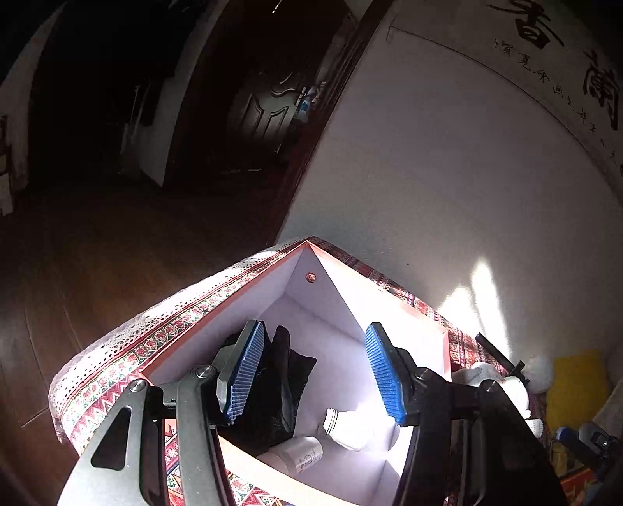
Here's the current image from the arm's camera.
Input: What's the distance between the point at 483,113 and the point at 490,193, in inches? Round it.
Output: Roughly 10 in
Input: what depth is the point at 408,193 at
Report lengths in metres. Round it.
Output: Roughly 0.67 m
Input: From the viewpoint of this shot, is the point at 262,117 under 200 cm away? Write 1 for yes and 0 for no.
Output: 1
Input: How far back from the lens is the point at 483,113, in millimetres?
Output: Roughly 468 mm
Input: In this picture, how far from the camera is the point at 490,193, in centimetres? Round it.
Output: Roughly 55 cm
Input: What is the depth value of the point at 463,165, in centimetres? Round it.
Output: Roughly 56 cm
